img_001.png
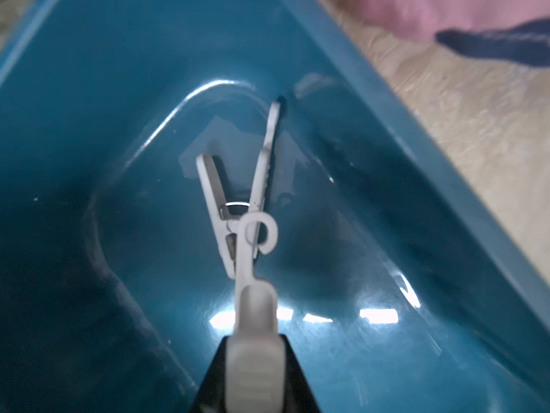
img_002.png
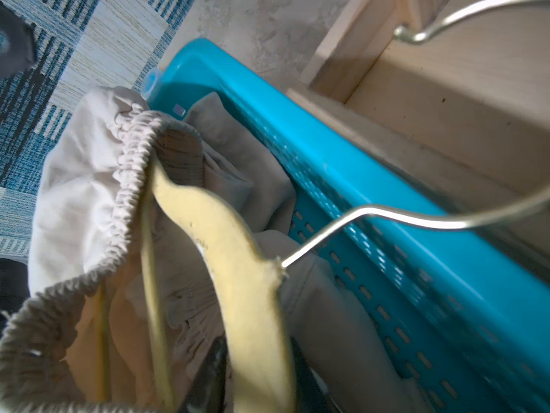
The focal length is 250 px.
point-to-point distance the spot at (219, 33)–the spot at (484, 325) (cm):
42
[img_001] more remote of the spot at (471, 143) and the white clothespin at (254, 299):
spot at (471, 143)
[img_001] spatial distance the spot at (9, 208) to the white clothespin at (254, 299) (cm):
12
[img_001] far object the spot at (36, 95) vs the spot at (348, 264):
spot at (348, 264)
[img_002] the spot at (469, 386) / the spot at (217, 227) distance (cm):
16
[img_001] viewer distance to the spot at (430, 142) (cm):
6
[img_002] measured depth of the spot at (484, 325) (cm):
8
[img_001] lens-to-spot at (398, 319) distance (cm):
12
